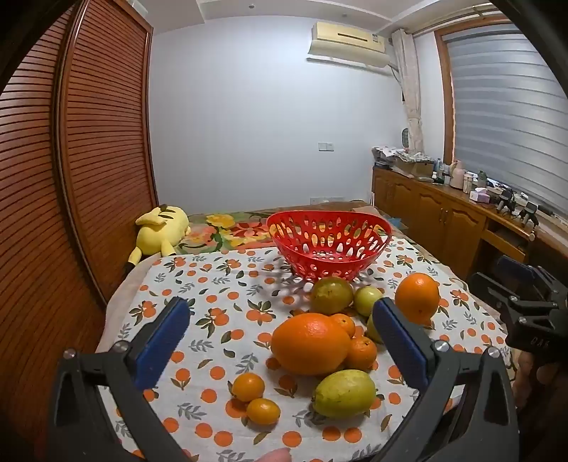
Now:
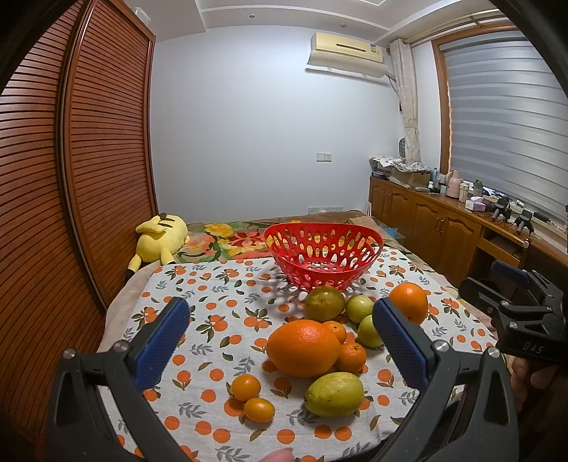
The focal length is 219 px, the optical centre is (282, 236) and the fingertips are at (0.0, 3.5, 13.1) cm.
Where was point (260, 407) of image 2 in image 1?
[264, 408]
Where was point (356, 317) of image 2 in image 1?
[366, 309]
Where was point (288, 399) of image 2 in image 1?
[293, 399]
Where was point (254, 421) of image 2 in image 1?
[257, 423]
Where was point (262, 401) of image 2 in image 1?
[266, 402]
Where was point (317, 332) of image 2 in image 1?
[324, 326]
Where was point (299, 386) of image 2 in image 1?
[305, 384]
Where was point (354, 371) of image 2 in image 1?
[364, 368]
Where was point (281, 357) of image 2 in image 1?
[286, 354]
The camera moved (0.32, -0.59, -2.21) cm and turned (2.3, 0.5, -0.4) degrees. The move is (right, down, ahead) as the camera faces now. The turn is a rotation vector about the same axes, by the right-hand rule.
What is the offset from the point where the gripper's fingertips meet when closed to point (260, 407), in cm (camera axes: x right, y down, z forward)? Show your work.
In image 1: (264, 408)
Lens distortion: large, but it mostly cancels out here
Without the rotation = (264, 408) rotated by (-2.3, -0.5, 0.4) degrees = (260, 423)
Shift in y = 423 − 407 = 16 px
Pixels from centre = 423 − 236 = 187 px
Depth = (focal length × move down − pixels from centre × move ahead) / shift = (219 × (-0.59) − 187 × (-2.21)) / 16 = (-129.21 − (-413.27)) / 16 = 284.06 / 16 = 17.8 cm
Right of the camera ≈ -2.3 cm
Down from the camera ≈ 18.0 cm
Offset = (right, down, depth) − fingertips = (-2.3, 18.0, 17.8) − (0.0, 3.5, 13.1) = (-2.3, 14.5, 4.7) cm
If I closed now, would that point be between the fingertips? no
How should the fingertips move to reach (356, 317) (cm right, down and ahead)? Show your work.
In image 1: (366, 309)
Lens distortion: small
Without the rotation = (366, 309) rotated by (-2.3, -0.5, 0.4) degrees = (364, 319)
Shift in x = 364 − 356 = 8 px, too small to triangulate
Depth by eye ≈ 32.7 cm
Right of the camera ≈ 12.3 cm
Down from the camera ≈ 13.3 cm
Offset = (right, down, depth) − fingertips = (12.3, 13.3, 32.7) − (0.0, 3.5, 13.1) = (12.3, 9.8, 19.6) cm
If I closed now, would that point be between the fingertips? no
